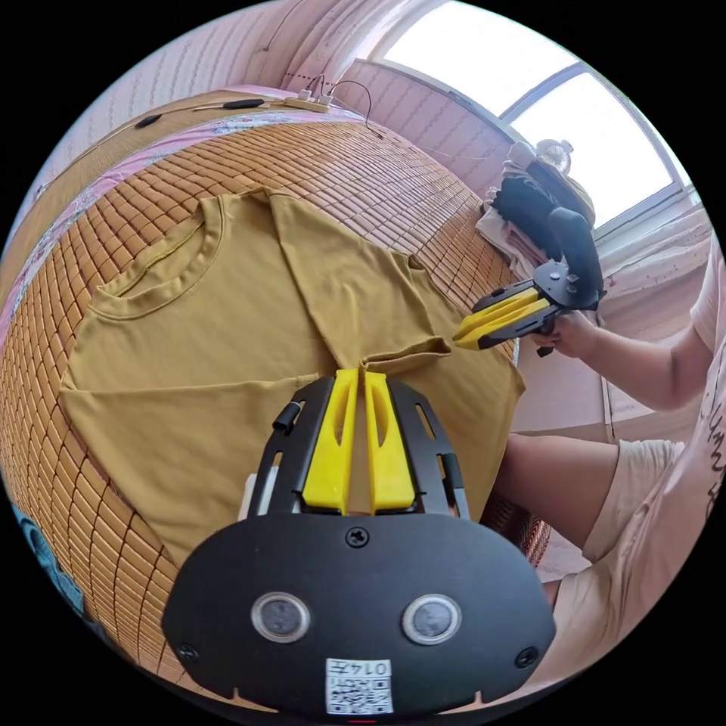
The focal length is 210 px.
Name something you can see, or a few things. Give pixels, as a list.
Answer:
- yellow short sleeve (227,340)

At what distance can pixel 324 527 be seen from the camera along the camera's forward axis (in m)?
0.046
